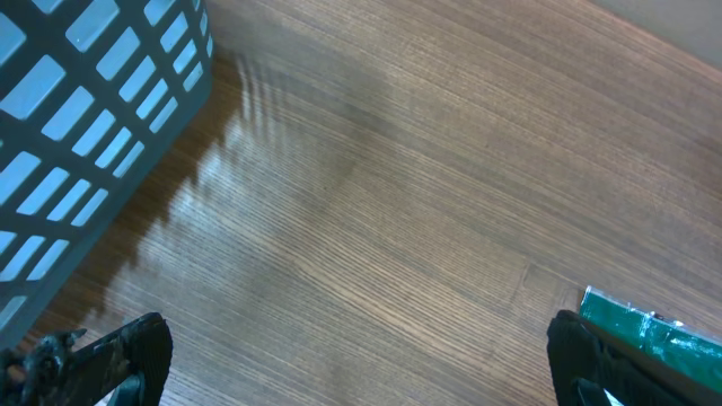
From the camera, how far is the spot at (x=85, y=358)?
~69 mm
From the camera, how far is the spot at (x=677, y=301)?
~300 mm
From the camera, how far is the spot at (x=192, y=374)?
~251 mm
From the camera, how far is the spot at (x=528, y=388)?
~271 mm
From the camera, how far is the spot at (x=389, y=359)?
~267 mm
From the camera, how far is the spot at (x=202, y=345)?
~256 mm
